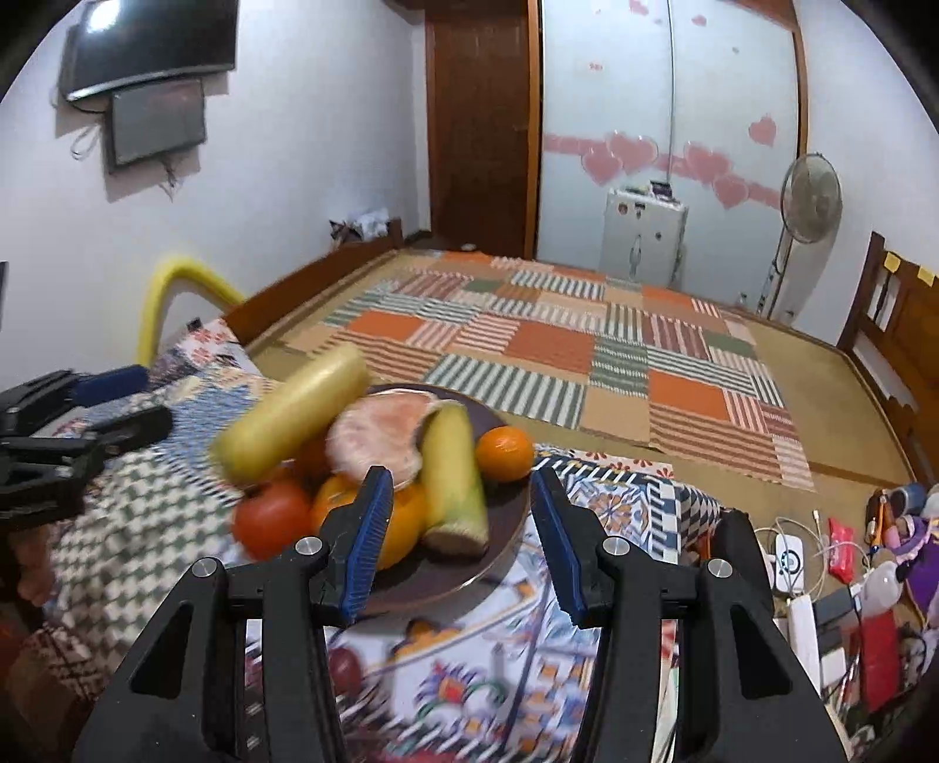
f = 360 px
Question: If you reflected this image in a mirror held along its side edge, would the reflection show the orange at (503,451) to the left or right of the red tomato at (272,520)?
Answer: Left

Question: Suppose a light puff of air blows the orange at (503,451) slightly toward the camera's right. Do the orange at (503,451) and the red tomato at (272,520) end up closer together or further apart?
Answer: Further apart

